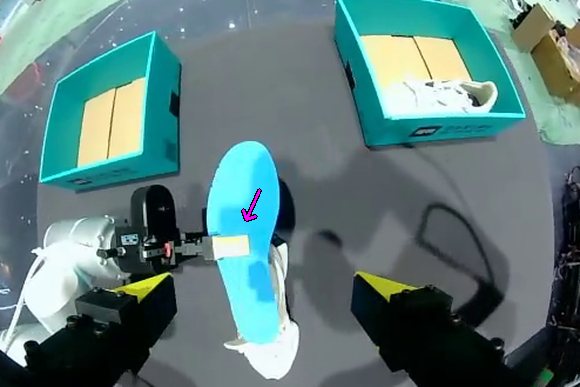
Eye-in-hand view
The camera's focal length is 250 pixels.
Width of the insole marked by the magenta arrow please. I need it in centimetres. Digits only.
6.5
